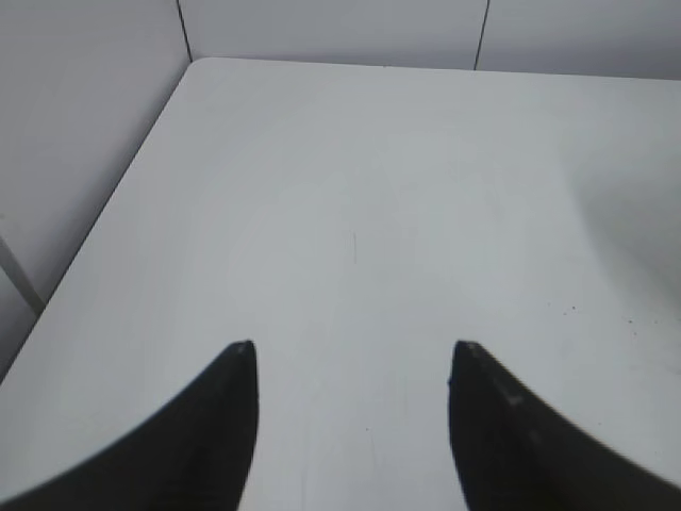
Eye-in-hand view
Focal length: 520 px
If I'm looking through this camera, how far away is pixel (213, 432)? Reply in plain English.
Answer: Pixel (213, 432) has a depth from the camera of 8.6 cm.
How far off is pixel (362, 372) from whoever took this picture? Reply in plain English.
Answer: Looking through the camera, pixel (362, 372) is about 39.3 cm away.
Work out which of pixel (598, 127) and pixel (263, 266) is closer to the camera. Reply in plain English.
Answer: Comparing how far pixel (598, 127) and pixel (263, 266) are from the camera, the nearer is pixel (263, 266).
For the log: distance between pixel (362, 372) and pixel (512, 199)? Reply in plain English.
Answer: Between pixel (362, 372) and pixel (512, 199), the distance is 24.6 cm.
